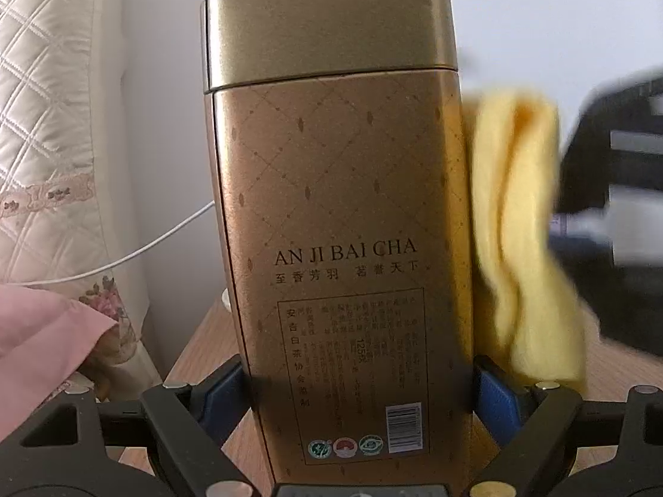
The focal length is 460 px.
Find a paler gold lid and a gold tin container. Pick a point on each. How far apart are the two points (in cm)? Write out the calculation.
Paler gold lid: pixel (308, 28), depth ≈ 9.8 cm
Gold tin container: pixel (332, 101), depth ≈ 10.1 cm
Difference across the image ≈ 1.9 cm
Depth difference = 10.1 − 9.8 = 0.3 cm
Distance = √(difference across the image² + depth difference²) = √(1.9² + 0.3²) = 1.9 cm
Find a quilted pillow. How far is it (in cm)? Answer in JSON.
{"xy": [9, 160], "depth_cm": 46.7}
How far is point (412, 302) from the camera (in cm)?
11.1
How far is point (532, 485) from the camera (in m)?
0.063
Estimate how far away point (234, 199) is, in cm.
10.6
